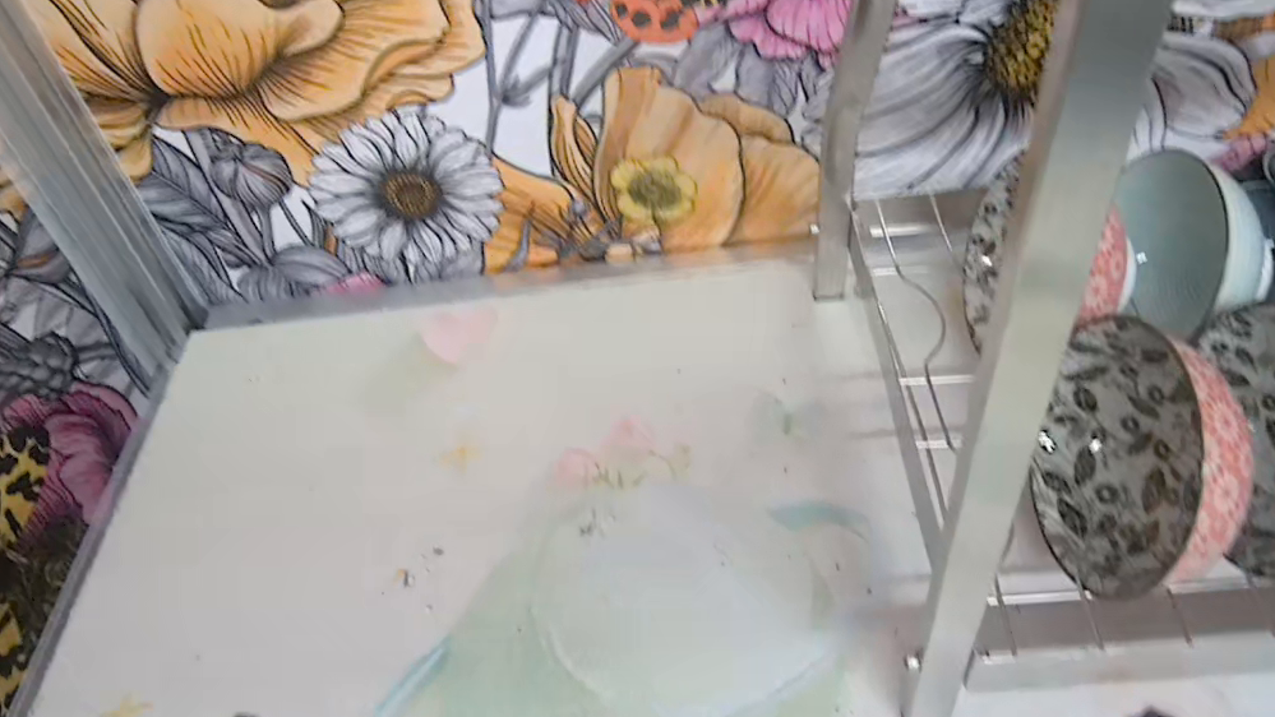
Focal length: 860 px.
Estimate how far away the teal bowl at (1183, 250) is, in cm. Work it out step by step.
Real span ≈ 9.0 cm
Opposite edges: (1185, 151), (1198, 327)
Span in pixels = sqrt((1198 - 1185)^2 + (327 - 151)^2) = 176 px
Distance = focal length * real span / span in pixels = 860 * 9.0 / 176 = 44.0 cm
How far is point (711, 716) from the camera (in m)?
0.401
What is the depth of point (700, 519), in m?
0.474
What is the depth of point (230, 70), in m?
0.527
